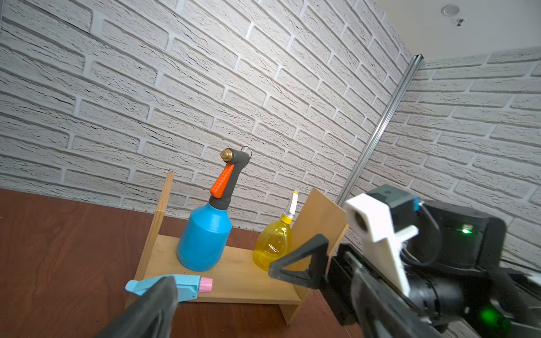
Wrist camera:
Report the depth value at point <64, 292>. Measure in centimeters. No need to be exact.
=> Roughly 32 cm.
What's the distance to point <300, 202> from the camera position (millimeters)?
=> 904 mm.
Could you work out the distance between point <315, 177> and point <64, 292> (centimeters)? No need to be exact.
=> Close to 83 cm.
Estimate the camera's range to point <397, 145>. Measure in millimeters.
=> Estimated at 837 mm.
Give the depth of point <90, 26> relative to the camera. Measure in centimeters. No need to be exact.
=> Somewhere near 44 cm.
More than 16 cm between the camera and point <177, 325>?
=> Yes
